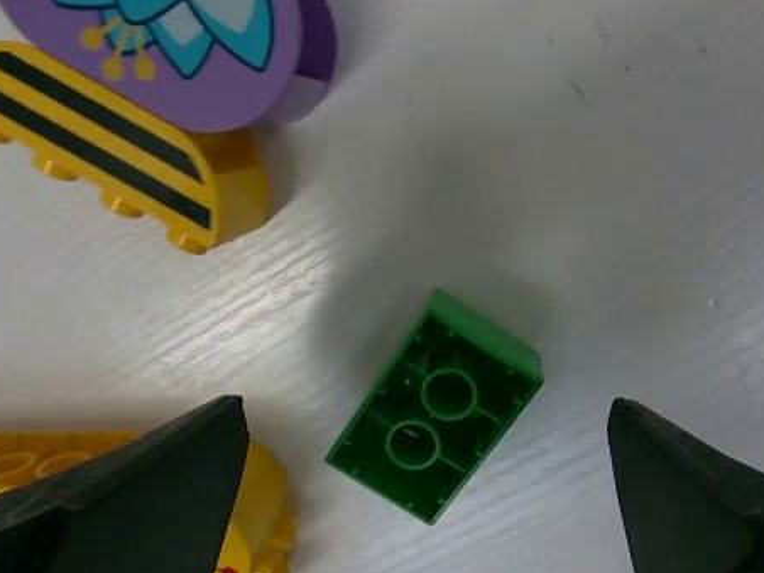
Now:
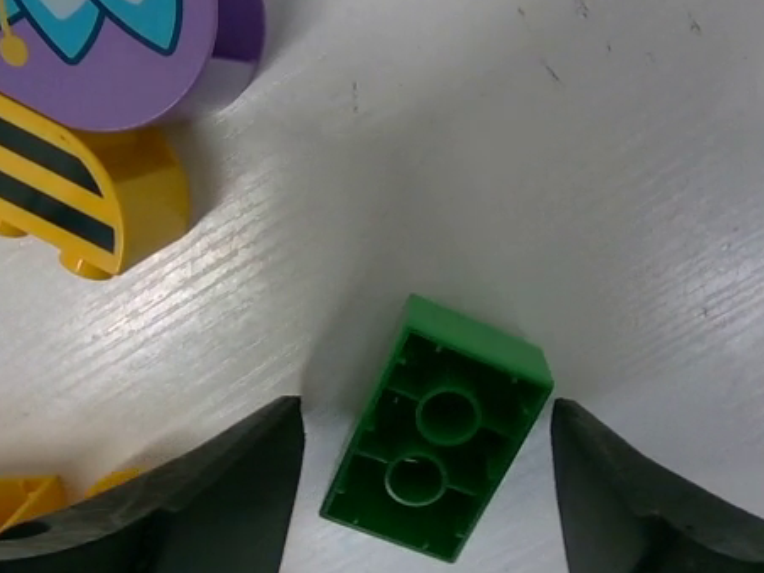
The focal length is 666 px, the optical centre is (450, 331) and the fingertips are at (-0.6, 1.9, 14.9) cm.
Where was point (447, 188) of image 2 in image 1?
[484, 191]
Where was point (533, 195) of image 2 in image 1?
[557, 197]
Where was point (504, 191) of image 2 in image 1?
[532, 194]
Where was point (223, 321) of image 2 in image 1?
[292, 301]
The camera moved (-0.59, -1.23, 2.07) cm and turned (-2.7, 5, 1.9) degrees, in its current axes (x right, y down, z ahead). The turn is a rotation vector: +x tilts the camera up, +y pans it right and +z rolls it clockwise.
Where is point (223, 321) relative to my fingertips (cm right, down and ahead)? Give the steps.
In image 1: (292, 301)
Lens distortion: small
Without the rotation = (292, 301) rotated by (2.7, -5, -1.9) degrees = (227, 275)
Disparity in y = 275 − 321 = -46 px
Pixels from centre = 275 − 331 = -56 px
Depth = (focal length × move down − pixels from centre × move ahead) ÷ disparity = (666 × (-1.23) − (-56) × 2.07) ÷ (-46) = (-819.18 − (-115.92)) ÷ (-46) = -703.26 ÷ (-46) = 15.3 cm
Right of the camera = (x − centre x) × depth ÷ focal length = (223 − 450) × 15.3 ÷ 666 = -5.2 cm
Down from the camera = (y − centre y) × depth ÷ focal length = (321 − 331) × 15.3 ÷ 666 = -0.2 cm
From the fingertips = (right, down, depth) − fingertips = (-5.2, -0.2, 15.3) − (-0.6, 1.9, 14.9) = (-4.6, -2.1, 0.4) cm
Between the fingers? no
